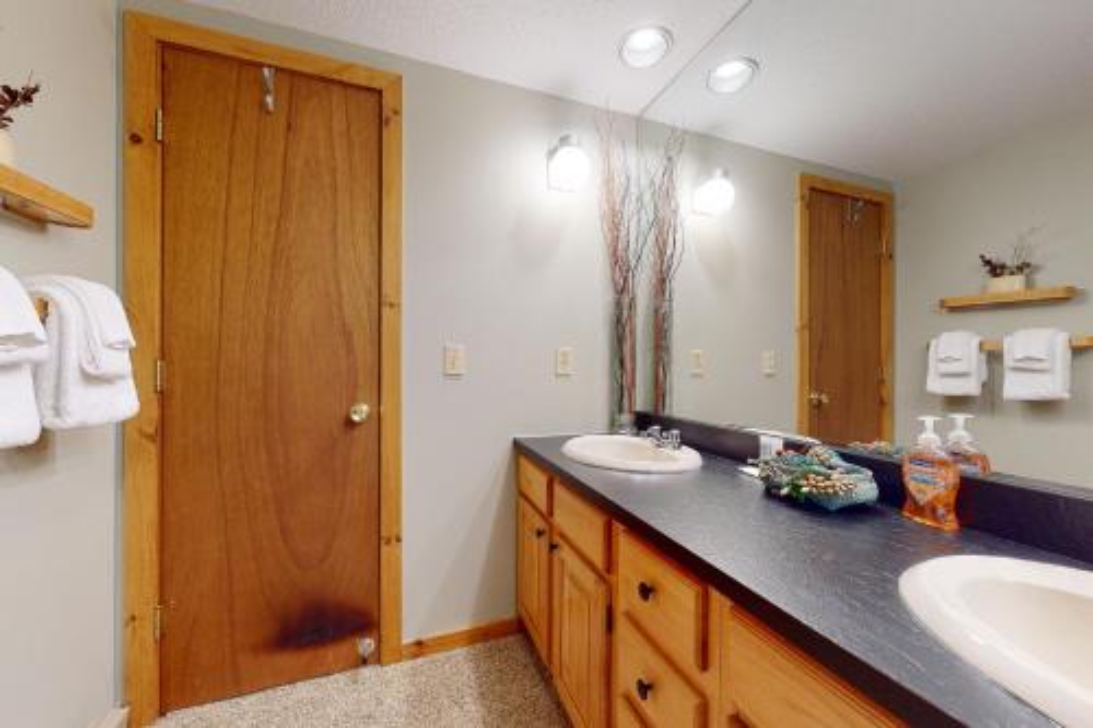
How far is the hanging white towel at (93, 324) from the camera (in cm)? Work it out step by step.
Edge pixels: (67, 276), (125, 378)
Real size ~ 25.4 cm
Apparent size = sqrt((125 - 67)**2 + (378 - 276)**2) = 117 px
Focal length ~ 450 px
Distance = focal length * real size / apparent size = 450 * 25.4 / 117 = 97.7 cm
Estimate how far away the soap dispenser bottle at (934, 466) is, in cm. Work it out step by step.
Edge pixels: (930, 415), (930, 526)
Real size ~ 21.8 cm
Apparent size = 526 - 415 = 111 px
Distance = focal length * real size / apparent size = 450 * 21.8 / 111 = 88.4 cm
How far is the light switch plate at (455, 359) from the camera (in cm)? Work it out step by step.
Edge pixels: (454, 342), (454, 377)
Real size ~ 13.2 cm
Apparent size = 377 - 342 = 35 px
Distance = focal length * real size / apparent size = 450 * 13.2 / 35 = 169.7 cm
